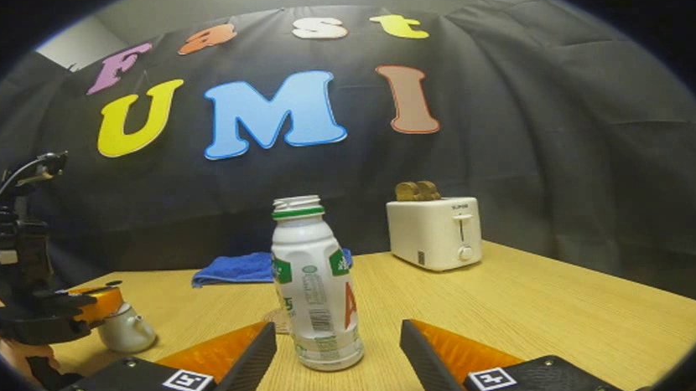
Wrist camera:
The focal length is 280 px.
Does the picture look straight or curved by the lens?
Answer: Curved, like a fisheye view
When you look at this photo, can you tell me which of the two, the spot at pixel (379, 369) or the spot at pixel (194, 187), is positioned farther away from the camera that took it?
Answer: spot at pixel (194, 187)
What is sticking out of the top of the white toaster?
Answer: Brown slices that look like toast
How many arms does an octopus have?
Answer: Eight
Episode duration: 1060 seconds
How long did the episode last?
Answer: The episode lasted 1060 seconds.
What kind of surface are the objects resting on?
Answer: A light wood-coloured tabletop
